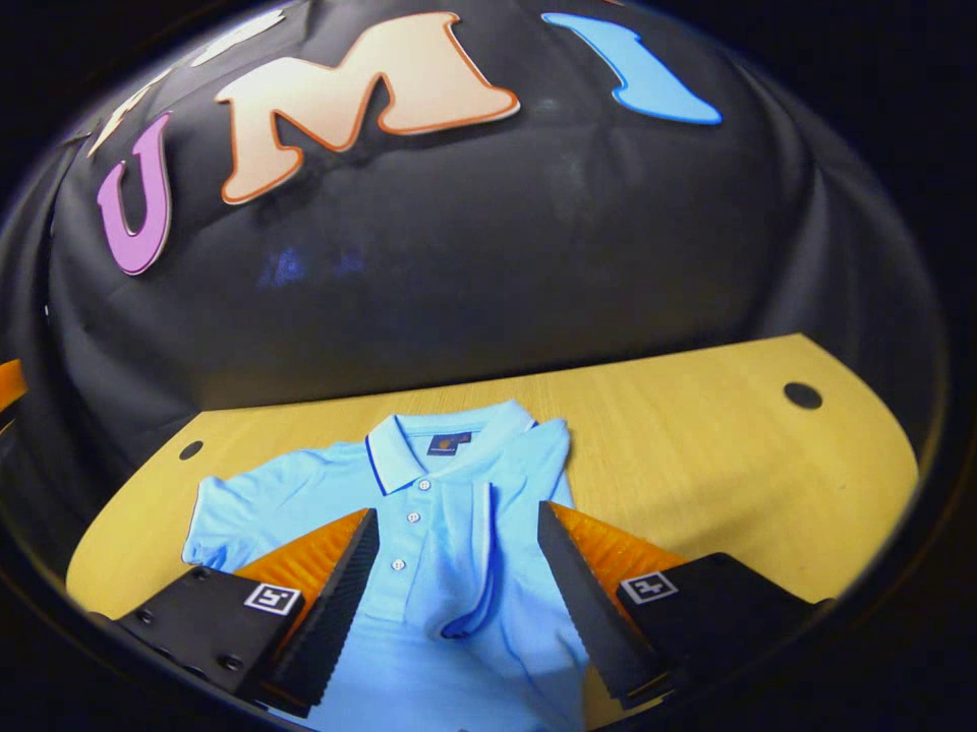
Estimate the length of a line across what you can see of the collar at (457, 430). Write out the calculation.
Actual size ≈ 15.6 cm
Endpoints: (371, 462), (521, 407)
Size in pixels = √((521 - 371)² + (462 - 407)²) = 160 px
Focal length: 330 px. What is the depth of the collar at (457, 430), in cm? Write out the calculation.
Depth = focal length · actual size / size in pixels = 330 · 15.6 / 160 = 32.2 cm
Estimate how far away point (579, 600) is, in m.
0.08
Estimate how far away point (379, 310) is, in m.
0.35
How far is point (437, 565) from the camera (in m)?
0.18
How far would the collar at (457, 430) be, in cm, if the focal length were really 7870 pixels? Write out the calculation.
Depth = focal length · actual size / size in pixels = 7870 · 15.6 / 160 = 767.3 cm
